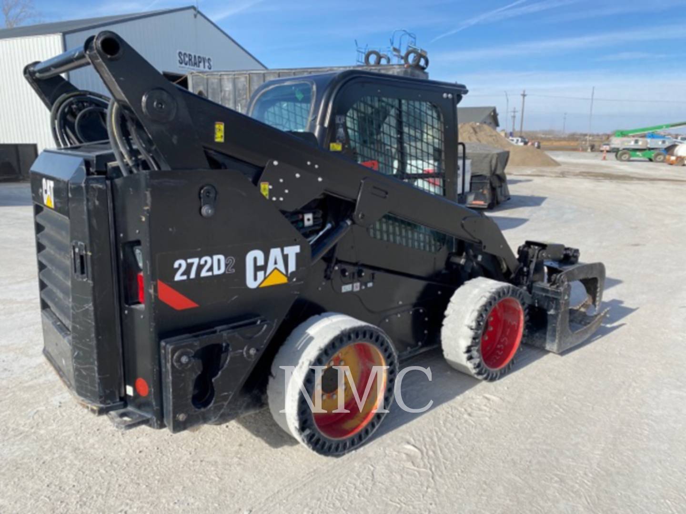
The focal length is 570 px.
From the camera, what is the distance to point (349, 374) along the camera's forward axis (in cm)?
345

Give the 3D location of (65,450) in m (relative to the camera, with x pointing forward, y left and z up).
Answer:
(3.28, 1.59, -1.11)

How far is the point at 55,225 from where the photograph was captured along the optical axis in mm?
3094

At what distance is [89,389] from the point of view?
2.79 m

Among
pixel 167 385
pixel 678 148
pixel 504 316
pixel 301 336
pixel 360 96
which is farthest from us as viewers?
pixel 678 148

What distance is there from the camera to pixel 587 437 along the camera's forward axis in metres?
3.51

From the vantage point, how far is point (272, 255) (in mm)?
2943

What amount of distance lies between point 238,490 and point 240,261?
1.18 m

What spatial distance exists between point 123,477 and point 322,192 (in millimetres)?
1861

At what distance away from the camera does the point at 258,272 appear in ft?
9.52

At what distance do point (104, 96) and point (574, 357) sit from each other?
13.6 ft

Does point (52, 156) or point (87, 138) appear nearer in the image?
point (52, 156)

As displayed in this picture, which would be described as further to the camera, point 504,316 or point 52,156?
point 504,316

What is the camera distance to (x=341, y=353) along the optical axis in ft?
10.8

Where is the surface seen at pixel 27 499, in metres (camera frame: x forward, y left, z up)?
(2.83, 1.56, -1.20)

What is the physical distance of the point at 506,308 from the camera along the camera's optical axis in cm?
440

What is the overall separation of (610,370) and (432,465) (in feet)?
7.02

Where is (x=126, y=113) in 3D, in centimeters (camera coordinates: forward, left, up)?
(255, 97, 64)

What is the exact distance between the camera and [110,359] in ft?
9.09

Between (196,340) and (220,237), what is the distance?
496mm

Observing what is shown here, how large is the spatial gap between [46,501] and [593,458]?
9.64 ft

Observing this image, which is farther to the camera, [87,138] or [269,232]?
[87,138]

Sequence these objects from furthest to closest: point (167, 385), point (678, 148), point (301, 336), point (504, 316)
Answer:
point (678, 148), point (504, 316), point (301, 336), point (167, 385)
